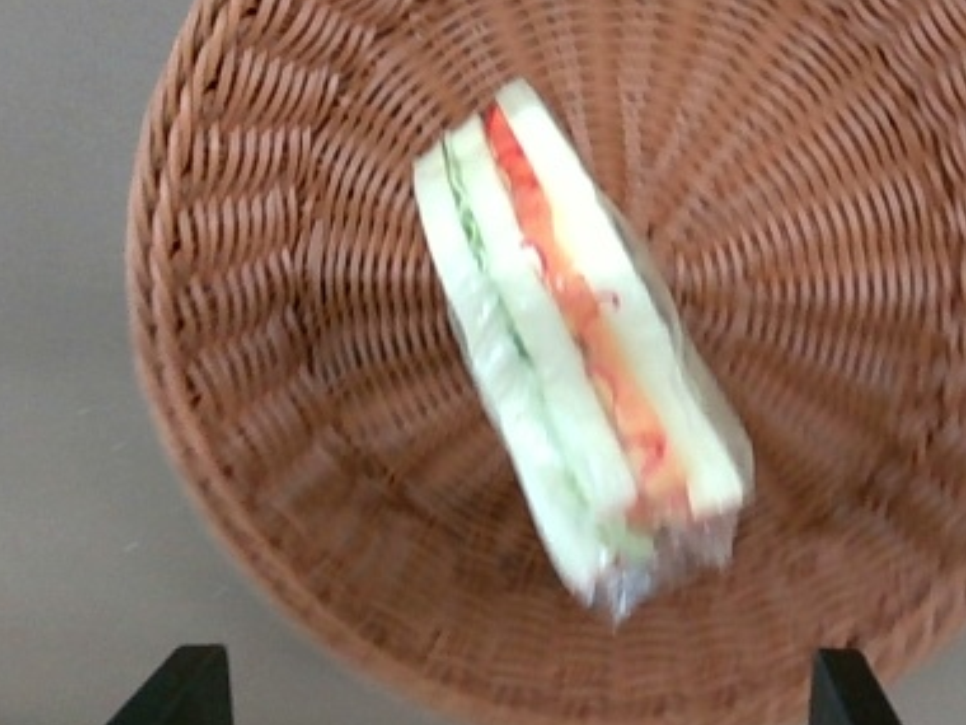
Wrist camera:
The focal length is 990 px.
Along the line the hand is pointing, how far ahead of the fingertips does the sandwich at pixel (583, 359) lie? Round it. ~3 inches
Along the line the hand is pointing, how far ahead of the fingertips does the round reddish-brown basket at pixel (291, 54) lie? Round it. ~6 inches
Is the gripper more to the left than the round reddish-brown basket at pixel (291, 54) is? no
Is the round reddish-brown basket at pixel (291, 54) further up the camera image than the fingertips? yes
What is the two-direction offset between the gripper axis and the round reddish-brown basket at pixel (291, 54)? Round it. 3 inches to the left; 5 inches up
